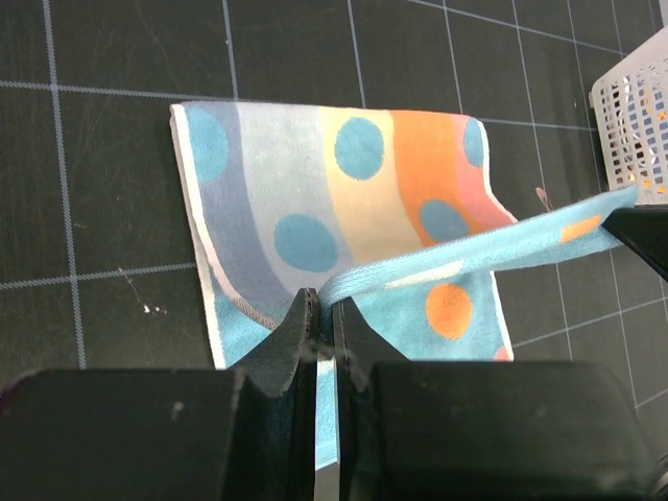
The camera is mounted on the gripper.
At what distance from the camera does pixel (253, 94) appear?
11.1 inches

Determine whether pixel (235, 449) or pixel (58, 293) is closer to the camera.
pixel (235, 449)

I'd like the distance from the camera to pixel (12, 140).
8.5 inches

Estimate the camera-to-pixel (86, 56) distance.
9.3 inches

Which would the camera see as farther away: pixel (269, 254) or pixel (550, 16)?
pixel (550, 16)

